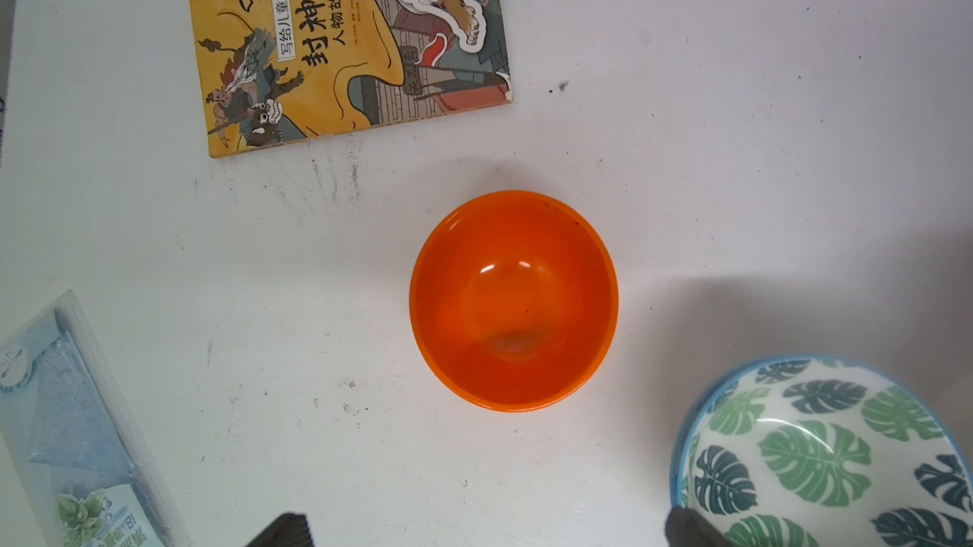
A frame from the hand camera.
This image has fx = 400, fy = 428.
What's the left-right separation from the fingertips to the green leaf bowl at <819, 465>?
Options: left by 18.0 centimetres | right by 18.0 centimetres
right by 18.0 centimetres
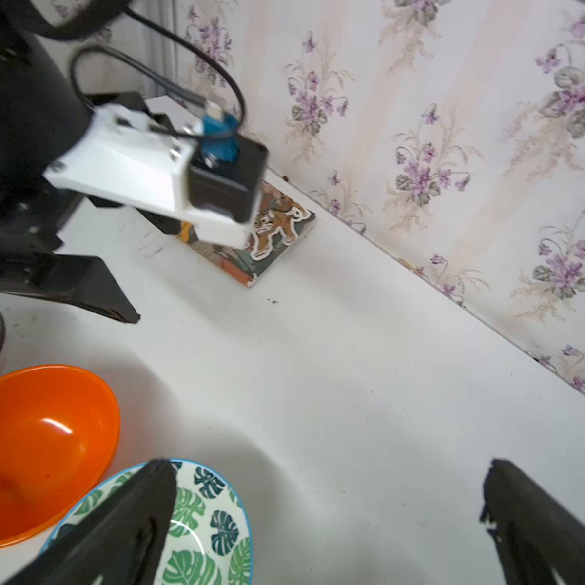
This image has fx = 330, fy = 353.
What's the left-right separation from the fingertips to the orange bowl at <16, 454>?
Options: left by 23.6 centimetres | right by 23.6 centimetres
left by 23.6 centimetres
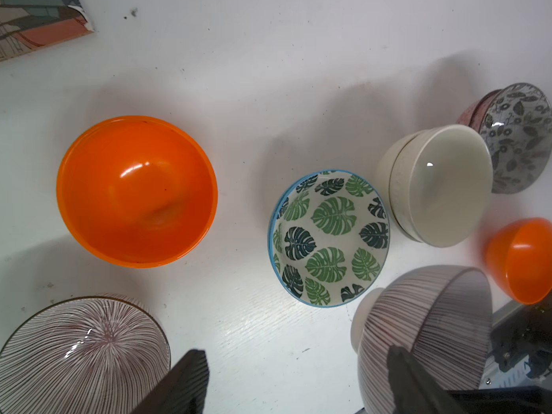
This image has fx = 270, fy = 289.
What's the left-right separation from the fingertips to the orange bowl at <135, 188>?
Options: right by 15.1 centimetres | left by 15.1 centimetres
left by 15.1 centimetres
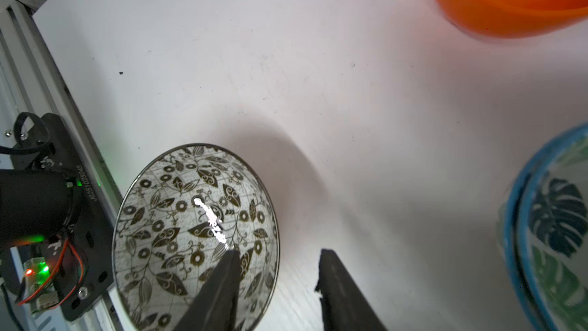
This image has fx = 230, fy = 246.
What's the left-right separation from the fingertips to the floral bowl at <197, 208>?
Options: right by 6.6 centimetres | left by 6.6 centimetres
left by 6.6 centimetres
